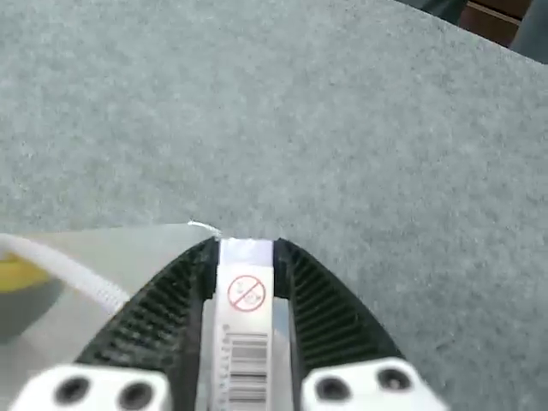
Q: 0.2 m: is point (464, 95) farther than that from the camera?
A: yes
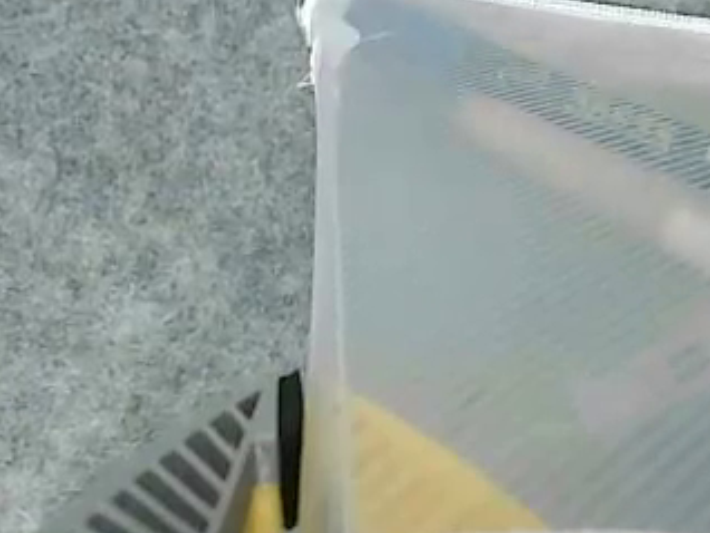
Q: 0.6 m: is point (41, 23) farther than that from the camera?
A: no
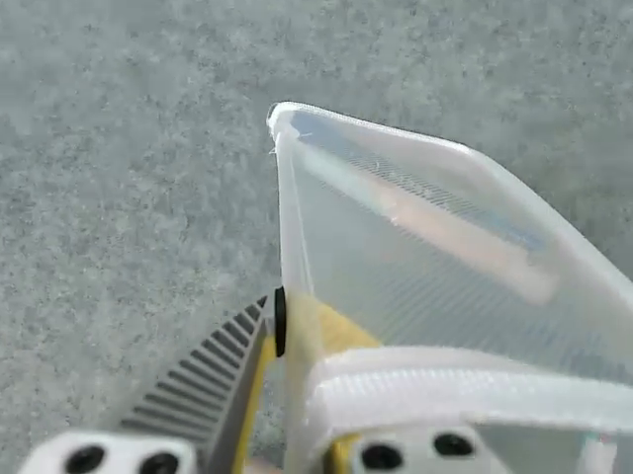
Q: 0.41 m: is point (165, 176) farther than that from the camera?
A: no
